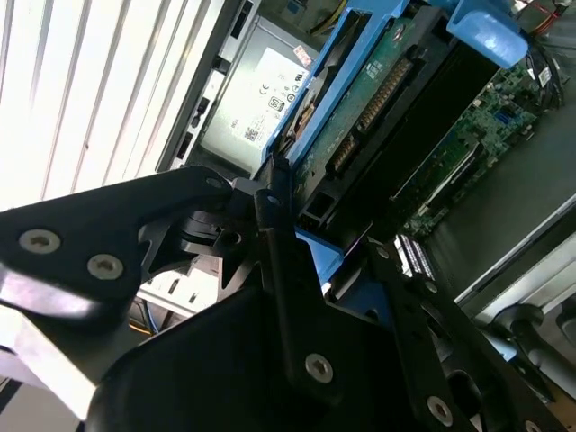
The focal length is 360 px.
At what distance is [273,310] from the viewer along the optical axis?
0.075m

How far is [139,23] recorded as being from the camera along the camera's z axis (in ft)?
1.359

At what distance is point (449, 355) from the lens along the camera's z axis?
9.9 cm

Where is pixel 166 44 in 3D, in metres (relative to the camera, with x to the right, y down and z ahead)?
(-0.143, -0.203, 0.425)

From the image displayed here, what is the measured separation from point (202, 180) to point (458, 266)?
39.5cm

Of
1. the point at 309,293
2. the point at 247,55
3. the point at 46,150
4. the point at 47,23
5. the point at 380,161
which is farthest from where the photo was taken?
the point at 46,150

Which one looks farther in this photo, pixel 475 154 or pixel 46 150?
pixel 46 150

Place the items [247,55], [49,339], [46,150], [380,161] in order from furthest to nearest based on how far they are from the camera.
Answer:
1. [46,150]
2. [247,55]
3. [380,161]
4. [49,339]

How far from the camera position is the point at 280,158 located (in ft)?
0.526

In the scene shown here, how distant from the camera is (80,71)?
44.5cm

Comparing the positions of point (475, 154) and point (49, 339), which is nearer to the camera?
point (49, 339)

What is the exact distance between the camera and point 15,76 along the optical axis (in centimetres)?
45.3

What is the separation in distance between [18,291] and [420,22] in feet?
0.395

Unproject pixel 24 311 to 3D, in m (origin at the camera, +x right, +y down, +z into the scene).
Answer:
(-0.046, 0.017, 0.062)

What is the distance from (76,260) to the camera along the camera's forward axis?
0.066m

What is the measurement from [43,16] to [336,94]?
1.476 ft

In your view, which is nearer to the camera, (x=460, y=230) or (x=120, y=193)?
(x=120, y=193)

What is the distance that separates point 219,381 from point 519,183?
0.440 m

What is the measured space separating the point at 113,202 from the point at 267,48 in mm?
230

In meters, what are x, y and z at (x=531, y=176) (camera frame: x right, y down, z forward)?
(0.268, -0.041, 0.386)

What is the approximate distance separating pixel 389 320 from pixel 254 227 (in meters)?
0.050

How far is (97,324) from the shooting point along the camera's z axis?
6.4cm

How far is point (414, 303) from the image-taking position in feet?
0.322
